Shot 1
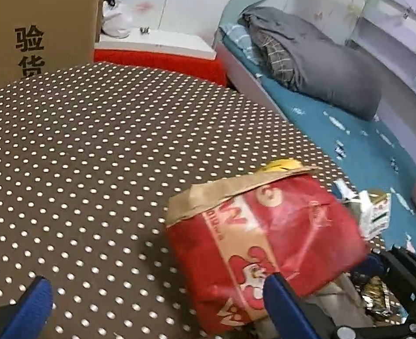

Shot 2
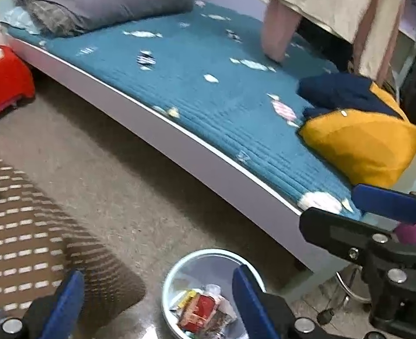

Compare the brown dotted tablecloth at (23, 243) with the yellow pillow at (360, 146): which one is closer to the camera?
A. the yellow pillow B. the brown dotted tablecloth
B
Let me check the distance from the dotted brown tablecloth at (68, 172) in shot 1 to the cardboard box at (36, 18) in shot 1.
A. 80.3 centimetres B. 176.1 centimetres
A
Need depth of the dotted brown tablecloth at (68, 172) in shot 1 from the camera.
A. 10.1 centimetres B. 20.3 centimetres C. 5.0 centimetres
B
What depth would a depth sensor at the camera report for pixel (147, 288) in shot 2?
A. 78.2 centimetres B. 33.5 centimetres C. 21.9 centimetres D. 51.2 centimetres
A
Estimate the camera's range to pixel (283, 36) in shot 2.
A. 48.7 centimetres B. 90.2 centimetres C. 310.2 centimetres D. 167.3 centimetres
B
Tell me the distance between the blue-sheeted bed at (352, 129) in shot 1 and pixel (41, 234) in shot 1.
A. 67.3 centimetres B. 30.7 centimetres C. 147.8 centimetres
C
